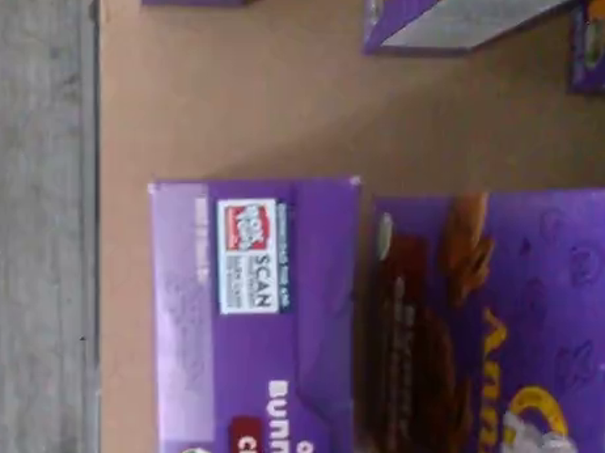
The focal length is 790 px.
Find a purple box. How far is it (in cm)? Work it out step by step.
Pixel: (254, 255)
Endpoints: (157, 366), (350, 366)
Span in the image = 350 − 157 = 193 px
Physical span ≈ 4.2 cm
Depth = focal length × physical span / span in the image = 790 × 4.2 / 193 = 17.2 cm
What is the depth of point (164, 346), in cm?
17.1
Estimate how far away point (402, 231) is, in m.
0.32
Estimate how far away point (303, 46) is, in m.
0.37
